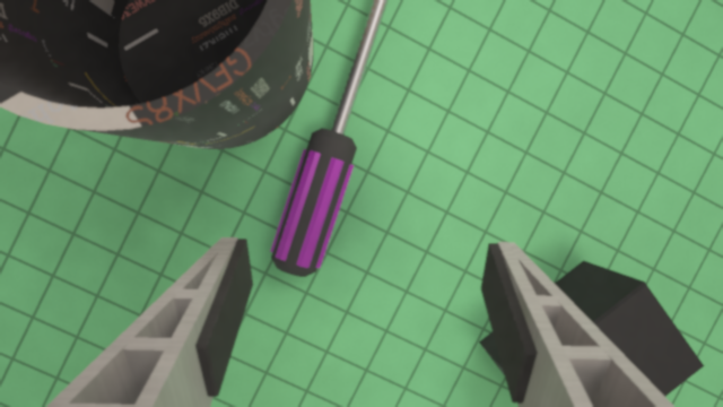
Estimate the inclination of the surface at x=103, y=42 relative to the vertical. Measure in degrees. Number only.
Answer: 1
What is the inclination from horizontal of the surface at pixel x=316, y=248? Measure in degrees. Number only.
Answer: 52
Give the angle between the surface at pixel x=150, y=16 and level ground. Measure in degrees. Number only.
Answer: 0
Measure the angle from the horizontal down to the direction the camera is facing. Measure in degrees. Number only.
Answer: 84
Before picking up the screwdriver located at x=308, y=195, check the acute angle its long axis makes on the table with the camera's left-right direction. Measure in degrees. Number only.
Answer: 72
